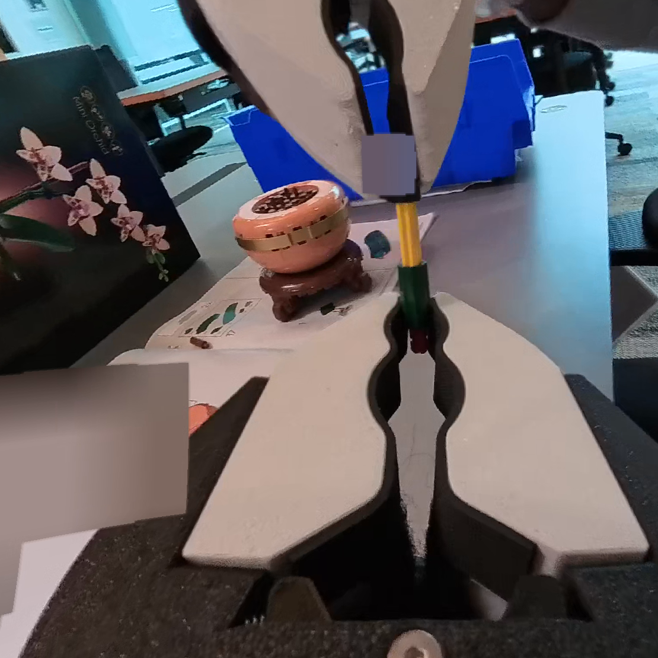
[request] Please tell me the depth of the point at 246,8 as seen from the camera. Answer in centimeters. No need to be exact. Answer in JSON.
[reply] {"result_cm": 10}
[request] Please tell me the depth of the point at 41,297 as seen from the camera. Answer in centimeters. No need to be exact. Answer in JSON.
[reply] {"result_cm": 38}
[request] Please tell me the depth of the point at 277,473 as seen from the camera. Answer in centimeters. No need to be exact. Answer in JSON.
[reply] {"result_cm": 8}
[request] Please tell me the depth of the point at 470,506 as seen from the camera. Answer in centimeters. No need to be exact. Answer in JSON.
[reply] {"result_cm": 7}
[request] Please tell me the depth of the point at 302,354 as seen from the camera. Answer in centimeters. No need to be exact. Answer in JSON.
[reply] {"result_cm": 10}
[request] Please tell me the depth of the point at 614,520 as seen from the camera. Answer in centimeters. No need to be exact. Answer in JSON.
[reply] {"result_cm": 6}
